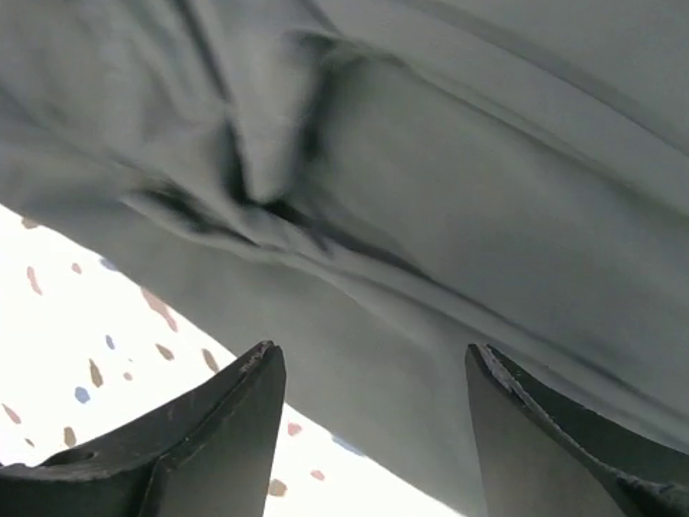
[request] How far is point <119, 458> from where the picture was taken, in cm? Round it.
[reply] 7 cm
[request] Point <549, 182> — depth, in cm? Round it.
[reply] 15 cm
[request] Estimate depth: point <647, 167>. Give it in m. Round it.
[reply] 0.14 m
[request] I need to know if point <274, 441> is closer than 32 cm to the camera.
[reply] Yes
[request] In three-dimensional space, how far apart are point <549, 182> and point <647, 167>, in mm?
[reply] 26 mm
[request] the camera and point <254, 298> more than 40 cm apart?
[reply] No
